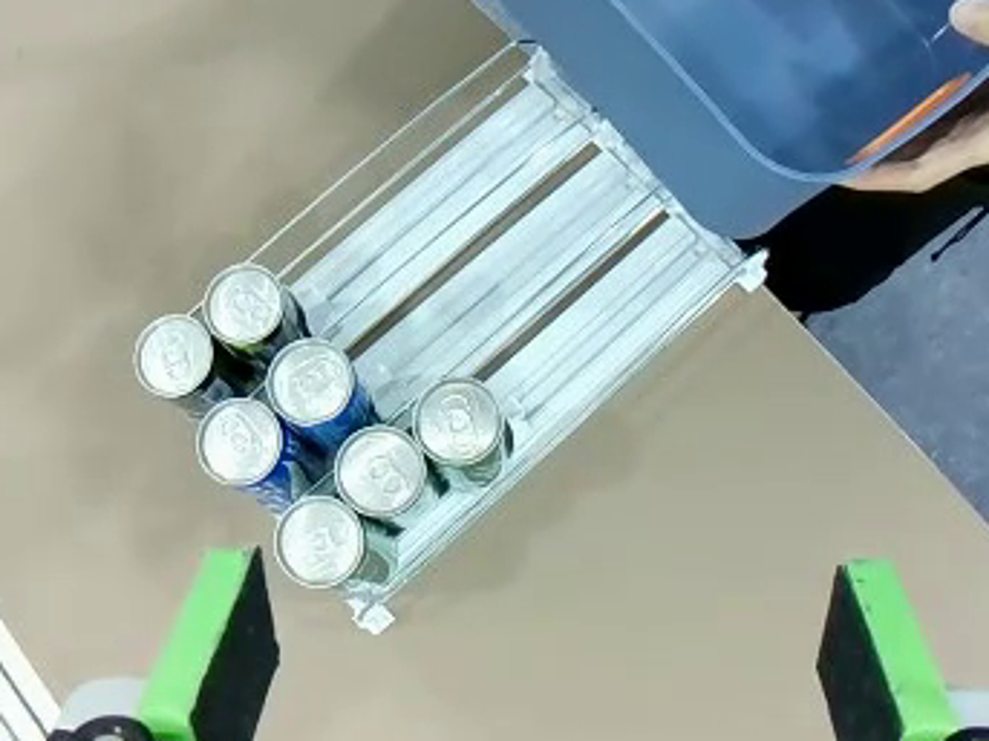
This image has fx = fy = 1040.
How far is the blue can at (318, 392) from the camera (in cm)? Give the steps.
Actual span ~ 4.9 cm
Endpoints: (286, 419), (351, 366)
Apparent span = sqrt((351 - 286)**2 + (419 - 366)**2) = 84 px
Distance from the camera = focal length * actual span / apparent span = 1040 * 4.9 / 84 = 60.7 cm
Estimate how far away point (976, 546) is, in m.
0.692
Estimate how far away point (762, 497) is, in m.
0.706
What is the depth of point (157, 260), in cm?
76.6
